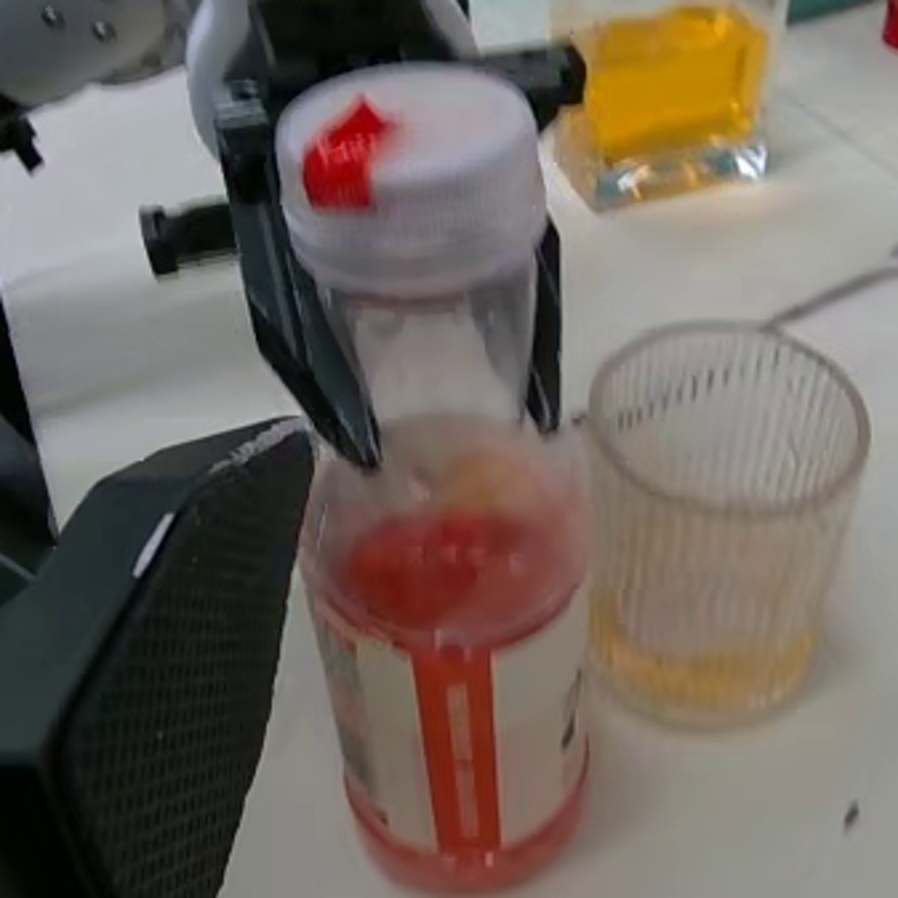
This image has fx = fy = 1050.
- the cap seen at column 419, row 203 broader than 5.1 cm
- No
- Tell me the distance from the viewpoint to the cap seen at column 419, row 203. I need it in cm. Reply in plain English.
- It's about 13.9 cm away.
